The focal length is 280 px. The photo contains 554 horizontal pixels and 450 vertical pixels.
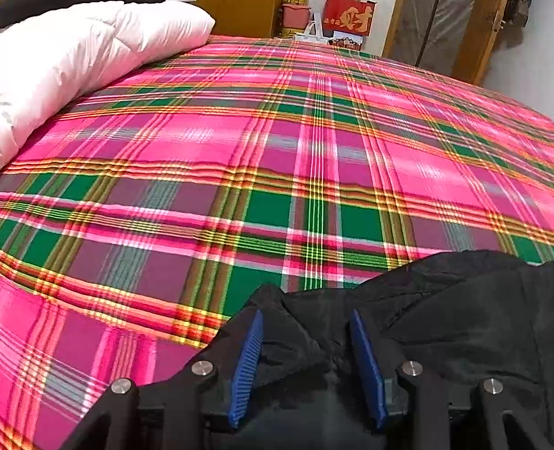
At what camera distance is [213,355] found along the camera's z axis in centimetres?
8.1

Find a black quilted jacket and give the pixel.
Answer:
(512, 340)

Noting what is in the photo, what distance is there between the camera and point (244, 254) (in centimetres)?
19.0

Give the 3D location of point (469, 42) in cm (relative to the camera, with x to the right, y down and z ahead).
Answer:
(167.4, -171.1, 164.8)

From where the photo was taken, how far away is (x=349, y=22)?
5.900ft

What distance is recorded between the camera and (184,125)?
0.314 m

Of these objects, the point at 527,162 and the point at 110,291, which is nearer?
the point at 110,291

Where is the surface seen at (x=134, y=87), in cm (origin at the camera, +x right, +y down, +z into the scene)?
(-28.4, -27.1, 44.4)

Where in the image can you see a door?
(453, 0)

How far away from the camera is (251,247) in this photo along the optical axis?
19.4cm

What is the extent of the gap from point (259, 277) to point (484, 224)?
0.233 metres

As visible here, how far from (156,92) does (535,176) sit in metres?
0.701

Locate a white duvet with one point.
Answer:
[50,68]

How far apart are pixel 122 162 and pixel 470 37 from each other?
2.866 metres

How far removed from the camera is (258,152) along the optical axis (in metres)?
0.275

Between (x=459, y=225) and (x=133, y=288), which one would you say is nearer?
(x=133, y=288)

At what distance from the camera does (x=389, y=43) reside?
198.4 centimetres

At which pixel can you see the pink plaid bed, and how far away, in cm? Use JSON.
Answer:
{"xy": [308, 149], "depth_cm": 28.6}

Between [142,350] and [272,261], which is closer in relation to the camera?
[142,350]

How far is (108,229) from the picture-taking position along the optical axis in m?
0.197

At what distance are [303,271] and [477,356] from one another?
121mm
